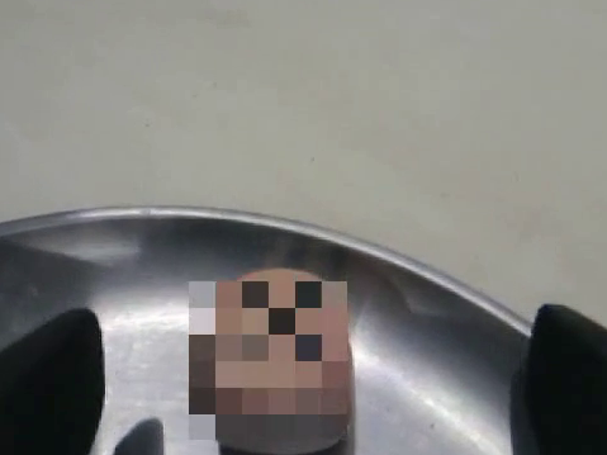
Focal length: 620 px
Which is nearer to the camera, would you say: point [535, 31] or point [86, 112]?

Point [86, 112].

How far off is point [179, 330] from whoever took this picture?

About 14.9 centimetres.

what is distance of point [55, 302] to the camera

About 14.9 centimetres.

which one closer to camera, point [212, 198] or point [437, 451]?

Point [437, 451].

